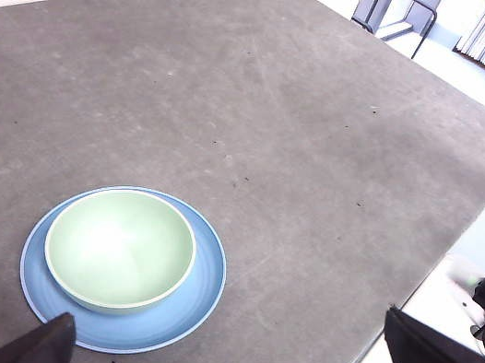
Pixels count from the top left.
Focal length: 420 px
To open up space between the gripper and the blue plate located at [149, 329], which way should the gripper move sideways?
right

If the fingertips moved straight toward the green bowl located at [121, 246] and could travel 20 inches, would they fall short of it?
No.

Image-space vertical direction needed to move the green bowl located at [121, 246] onto the blue plate located at [149, 329]: up or down?
down

